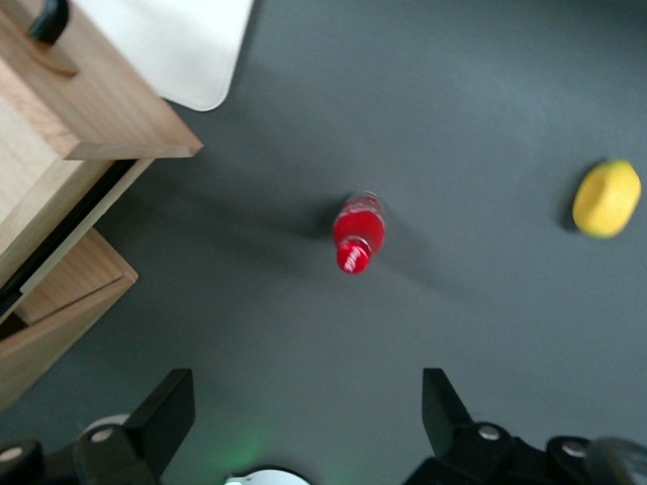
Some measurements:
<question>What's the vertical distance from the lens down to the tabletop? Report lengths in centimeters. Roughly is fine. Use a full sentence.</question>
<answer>The camera is 49 cm above the tabletop.</answer>
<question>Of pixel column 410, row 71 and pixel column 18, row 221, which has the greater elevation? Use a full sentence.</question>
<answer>Of pixel column 410, row 71 and pixel column 18, row 221, pixel column 18, row 221 is higher.</answer>
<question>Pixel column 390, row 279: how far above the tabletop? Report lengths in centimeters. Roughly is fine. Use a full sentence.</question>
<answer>Pixel column 390, row 279 is 0 cm above the tabletop.</answer>
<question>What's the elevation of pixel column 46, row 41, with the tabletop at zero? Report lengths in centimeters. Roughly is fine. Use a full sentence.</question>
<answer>Measured up from the tabletop, pixel column 46, row 41 is at 26 cm.</answer>
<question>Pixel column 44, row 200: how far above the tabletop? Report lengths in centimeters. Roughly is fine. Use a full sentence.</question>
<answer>Pixel column 44, row 200 is 27 cm above the tabletop.</answer>
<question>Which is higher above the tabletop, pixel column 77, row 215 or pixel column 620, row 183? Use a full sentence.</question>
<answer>The one that's higher is pixel column 77, row 215.</answer>
